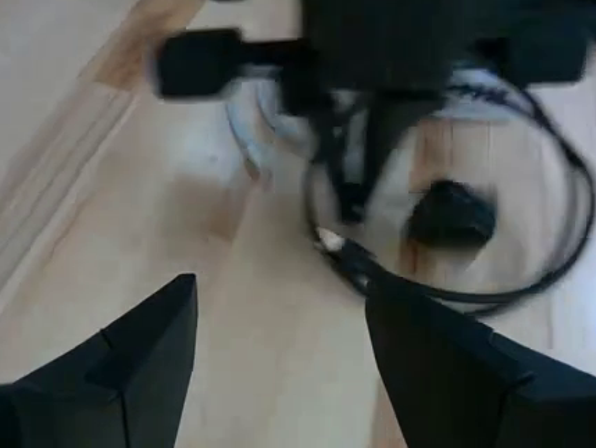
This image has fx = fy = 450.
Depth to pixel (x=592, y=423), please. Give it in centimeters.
5.0
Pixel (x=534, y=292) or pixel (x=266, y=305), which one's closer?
pixel (x=266, y=305)
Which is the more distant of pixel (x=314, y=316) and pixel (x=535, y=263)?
pixel (x=535, y=263)
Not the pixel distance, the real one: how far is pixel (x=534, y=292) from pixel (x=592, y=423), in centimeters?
25.4
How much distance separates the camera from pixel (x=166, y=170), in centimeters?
26.6
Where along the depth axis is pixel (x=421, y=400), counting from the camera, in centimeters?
8.3
